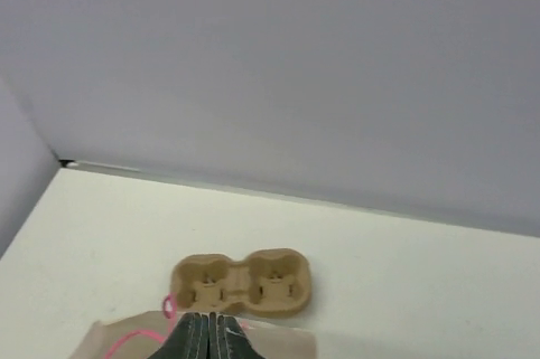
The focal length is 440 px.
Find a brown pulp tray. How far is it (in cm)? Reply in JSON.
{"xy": [269, 285], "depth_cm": 69.2}
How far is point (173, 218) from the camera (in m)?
0.837
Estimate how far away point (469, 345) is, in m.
0.600
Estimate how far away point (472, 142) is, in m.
0.589
